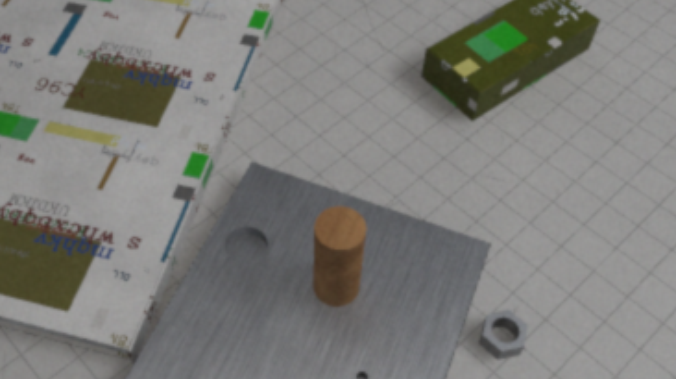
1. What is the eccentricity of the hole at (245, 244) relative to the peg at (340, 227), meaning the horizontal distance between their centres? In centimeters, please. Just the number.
4.2
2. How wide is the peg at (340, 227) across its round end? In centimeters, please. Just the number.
1.9
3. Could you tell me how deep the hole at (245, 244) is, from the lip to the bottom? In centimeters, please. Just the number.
0.6
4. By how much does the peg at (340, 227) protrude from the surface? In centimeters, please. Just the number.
4.3
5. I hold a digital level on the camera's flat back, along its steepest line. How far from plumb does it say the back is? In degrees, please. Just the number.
54
